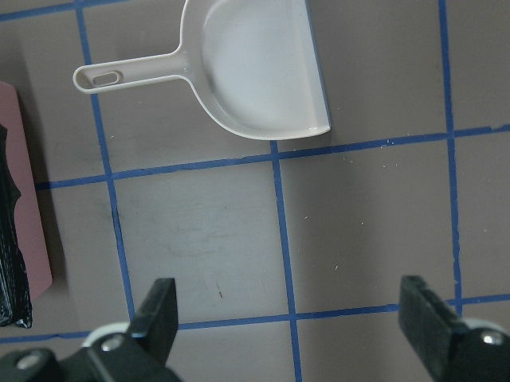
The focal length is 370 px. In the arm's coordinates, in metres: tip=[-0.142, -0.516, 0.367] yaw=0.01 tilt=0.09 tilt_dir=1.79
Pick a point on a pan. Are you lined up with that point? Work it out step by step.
Pan: pixel (245, 53)
Where the gripper would land: (280, 186)
Gap right in the picture ~ -0.046 m
Gap up in the picture ~ 0.179 m
Picture right, in the arm's axes = (cos(yaw), sin(yaw)) = (cos(0.01), sin(0.01)) = (1.000, 0.010)
Picture up, in the arm's axes = (-sin(yaw), cos(yaw)) = (-0.010, 1.000)
Move = gap right * picture right + gap up * picture up = -0.046 * (1.000, 0.010) + 0.179 * (-0.010, 1.000) = (-0.048, 0.179) m
New position = tip + move = (-0.142, -0.516) + (-0.048, 0.179) = (-0.190, -0.337) m
Length of the move = sqrt((-0.048)**2 + 0.179**2) = 0.185 m
Lined up (within 0.02 m)? 0.185 >= 0.02, so no
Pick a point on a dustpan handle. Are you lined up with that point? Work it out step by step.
Dustpan handle: pixel (135, 72)
Where the gripper would land: (280, 186)
Gap right in the picture ~ -0.170 m
Gap up in the picture ~ 0.146 m
Picture right, in the arm's axes = (cos(yaw), sin(yaw)) = (cos(0.01), sin(0.01)) = (1.000, 0.010)
Picture up, in the arm's axes = (-sin(yaw), cos(yaw)) = (-0.010, 1.000)
Move = gap right * picture right + gap up * picture up = -0.170 * (1.000, 0.010) + 0.146 * (-0.010, 1.000) = (-0.171, 0.144) m
New position = tip + move = (-0.142, -0.516) + (-0.171, 0.144) = (-0.313, -0.372) m
Length of the move = sqrt((-0.171)**2 + 0.144**2) = 0.224 m
Lined up (within 0.02 m)? 0.224 >= 0.02, so no
